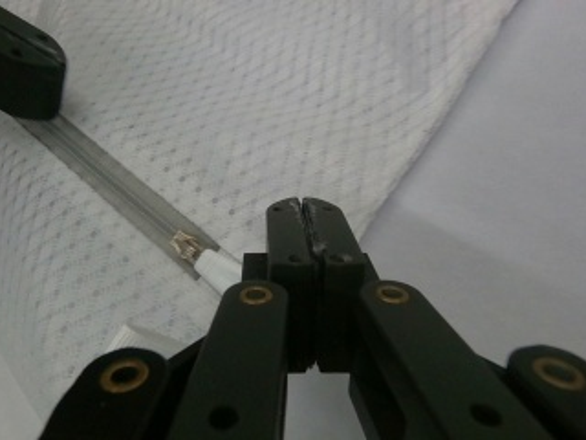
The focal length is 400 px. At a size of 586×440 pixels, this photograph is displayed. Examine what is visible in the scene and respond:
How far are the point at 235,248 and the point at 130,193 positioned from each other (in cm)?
5.3

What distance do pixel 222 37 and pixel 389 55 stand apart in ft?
0.264

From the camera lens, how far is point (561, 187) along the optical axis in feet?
0.391

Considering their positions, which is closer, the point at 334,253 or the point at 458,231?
the point at 334,253

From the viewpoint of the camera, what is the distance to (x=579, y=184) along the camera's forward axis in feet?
0.389

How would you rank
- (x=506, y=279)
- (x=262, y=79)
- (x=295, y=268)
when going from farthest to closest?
1. (x=262, y=79)
2. (x=506, y=279)
3. (x=295, y=268)

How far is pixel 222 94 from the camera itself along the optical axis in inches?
6.76

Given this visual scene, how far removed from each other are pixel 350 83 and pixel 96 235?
111mm

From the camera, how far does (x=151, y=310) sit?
0.395 feet

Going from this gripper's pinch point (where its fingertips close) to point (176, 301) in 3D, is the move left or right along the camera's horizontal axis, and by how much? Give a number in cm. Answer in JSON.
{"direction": "left", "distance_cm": 4.0}

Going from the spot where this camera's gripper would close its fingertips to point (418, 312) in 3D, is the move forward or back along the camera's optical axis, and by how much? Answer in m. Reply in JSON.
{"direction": "back", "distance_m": 0.047}

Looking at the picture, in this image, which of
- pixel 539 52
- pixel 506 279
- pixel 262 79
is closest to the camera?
pixel 506 279

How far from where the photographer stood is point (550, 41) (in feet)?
0.457

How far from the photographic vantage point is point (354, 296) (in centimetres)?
7.6

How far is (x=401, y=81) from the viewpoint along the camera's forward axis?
14.7 cm

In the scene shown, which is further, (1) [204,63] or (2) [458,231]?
(1) [204,63]

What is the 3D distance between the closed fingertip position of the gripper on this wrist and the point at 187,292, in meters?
0.040

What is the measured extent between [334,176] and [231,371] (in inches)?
3.76

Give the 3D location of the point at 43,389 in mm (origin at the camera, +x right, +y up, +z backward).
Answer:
(-82, -56, -127)

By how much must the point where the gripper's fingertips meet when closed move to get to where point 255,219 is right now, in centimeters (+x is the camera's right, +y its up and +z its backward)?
(-1.7, 0.7, -2.3)

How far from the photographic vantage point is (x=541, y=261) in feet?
0.370

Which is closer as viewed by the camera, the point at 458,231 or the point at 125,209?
the point at 458,231

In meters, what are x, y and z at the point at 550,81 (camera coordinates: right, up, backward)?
(0.085, 0.046, -0.134)

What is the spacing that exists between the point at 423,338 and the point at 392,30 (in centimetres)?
13.6

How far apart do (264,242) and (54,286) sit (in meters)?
0.080

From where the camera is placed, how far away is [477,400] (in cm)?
4.9

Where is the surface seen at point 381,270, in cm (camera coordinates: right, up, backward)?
(2.7, -1.5, -12.4)
